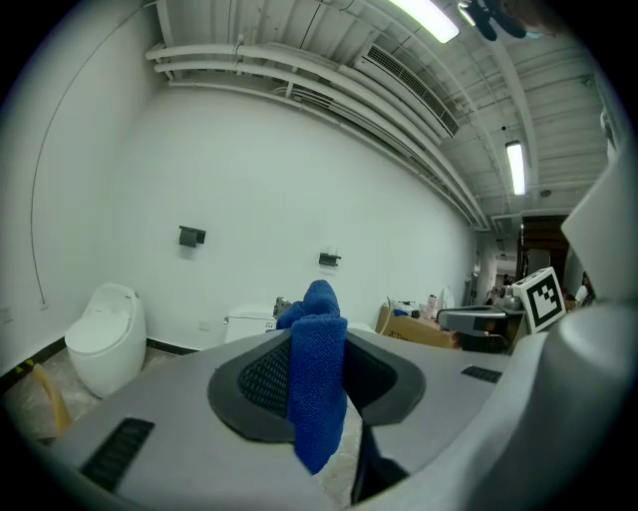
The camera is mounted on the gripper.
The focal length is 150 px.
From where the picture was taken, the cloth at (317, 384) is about 8.2 centimeters away.
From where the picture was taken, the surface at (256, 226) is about 105.6 centimeters away.
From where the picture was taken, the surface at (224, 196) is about 95.8 centimeters away.
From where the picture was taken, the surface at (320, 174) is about 120.6 centimeters away.
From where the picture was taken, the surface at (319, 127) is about 117.3 centimeters away.
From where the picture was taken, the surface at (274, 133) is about 104.1 centimeters away.
